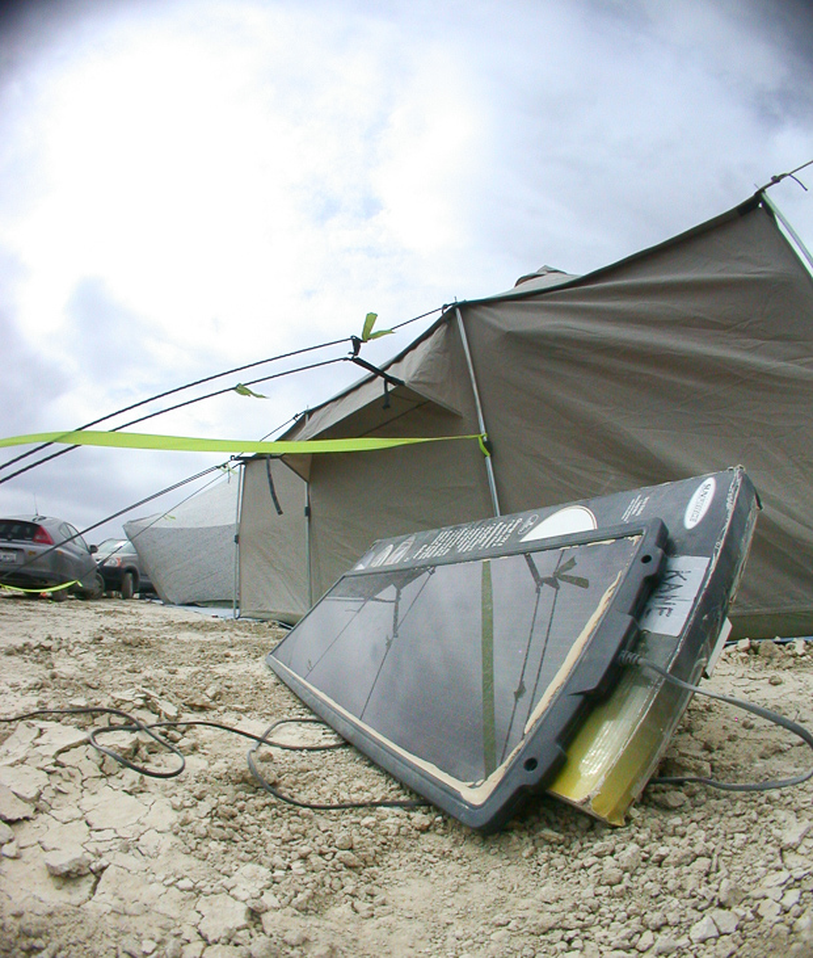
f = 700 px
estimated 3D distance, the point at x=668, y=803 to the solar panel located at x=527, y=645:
24.0 centimetres
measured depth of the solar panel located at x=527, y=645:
91.5 centimetres
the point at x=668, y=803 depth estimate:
81.2 centimetres
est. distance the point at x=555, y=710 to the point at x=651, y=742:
11.0 centimetres
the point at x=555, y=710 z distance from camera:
81.7 centimetres
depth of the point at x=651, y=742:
79.1 centimetres
